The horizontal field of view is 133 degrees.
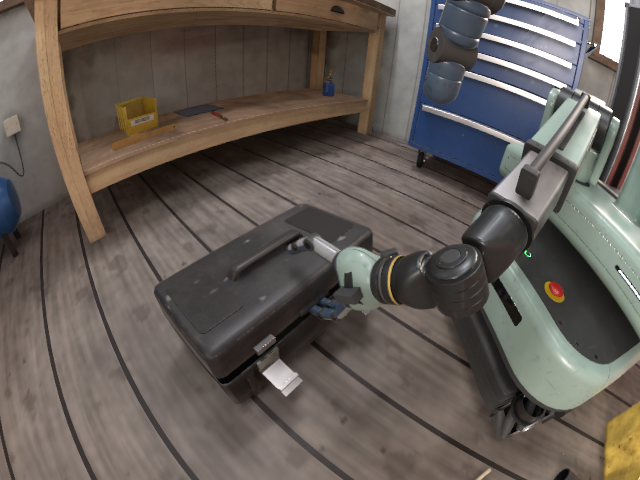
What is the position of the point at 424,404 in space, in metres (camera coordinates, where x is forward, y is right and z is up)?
(0.450, 0.206, -0.325)

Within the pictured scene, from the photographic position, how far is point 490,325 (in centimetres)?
42.9

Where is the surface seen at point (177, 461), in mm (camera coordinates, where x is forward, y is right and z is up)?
(324, -248, -386)

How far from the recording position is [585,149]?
260 millimetres

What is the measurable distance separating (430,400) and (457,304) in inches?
13.76

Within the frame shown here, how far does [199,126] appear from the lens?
0.93 meters

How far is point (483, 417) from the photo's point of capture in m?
0.41

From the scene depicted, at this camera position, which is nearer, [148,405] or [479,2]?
[479,2]

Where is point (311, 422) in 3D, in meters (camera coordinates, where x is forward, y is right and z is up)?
(0.421, -0.015, -0.328)

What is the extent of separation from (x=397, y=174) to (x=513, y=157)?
76.7 cm

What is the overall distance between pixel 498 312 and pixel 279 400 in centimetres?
43.1

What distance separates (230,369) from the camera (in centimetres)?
34.2

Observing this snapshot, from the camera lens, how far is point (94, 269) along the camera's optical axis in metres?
0.64

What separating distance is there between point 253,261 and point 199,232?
0.47 meters

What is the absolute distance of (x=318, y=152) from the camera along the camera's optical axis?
1.41 m

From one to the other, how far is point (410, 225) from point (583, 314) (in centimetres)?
66.2

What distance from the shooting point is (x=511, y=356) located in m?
0.36

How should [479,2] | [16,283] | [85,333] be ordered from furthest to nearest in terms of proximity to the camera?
[16,283] > [85,333] > [479,2]

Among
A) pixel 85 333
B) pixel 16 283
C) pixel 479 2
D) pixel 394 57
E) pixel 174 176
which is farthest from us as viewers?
pixel 394 57

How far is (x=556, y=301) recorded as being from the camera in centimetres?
32.9

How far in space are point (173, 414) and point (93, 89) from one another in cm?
137.0

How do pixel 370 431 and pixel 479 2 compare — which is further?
pixel 370 431

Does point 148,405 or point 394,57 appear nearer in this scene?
point 148,405
